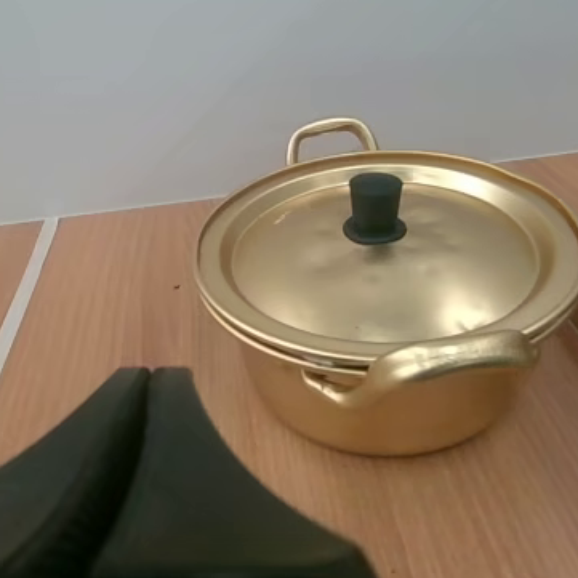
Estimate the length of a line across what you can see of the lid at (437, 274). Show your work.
Real span ≈ 16.7 cm
Edges: (223, 204), (565, 316)
Span in the image = sqrt((565 - 223)^2 + (316 - 204)^2) = 360 px
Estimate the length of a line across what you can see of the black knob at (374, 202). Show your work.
Real span ≈ 3.0 cm
Edges: (374, 173), (374, 244)
Span in the image = 244 - 173 = 71 px
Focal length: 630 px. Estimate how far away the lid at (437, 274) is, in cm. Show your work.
Distance from the camera = focal length * real span / span in the image = 630 * 16.7 / 360 = 29.2 cm
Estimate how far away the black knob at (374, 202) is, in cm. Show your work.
Distance from the camera = focal length * real span / span in the image = 630 * 3.0 / 71 = 26.6 cm
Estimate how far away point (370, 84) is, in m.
0.45
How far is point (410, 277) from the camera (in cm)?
25.2
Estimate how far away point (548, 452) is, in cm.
25.8
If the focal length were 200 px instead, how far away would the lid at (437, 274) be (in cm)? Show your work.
Distance from the camera = focal length * real span / span in the image = 200 * 16.7 / 360 = 9.3 cm
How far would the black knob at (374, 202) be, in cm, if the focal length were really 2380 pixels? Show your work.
Distance from the camera = focal length * real span / span in the image = 2380 * 3.0 / 71 = 100.6 cm
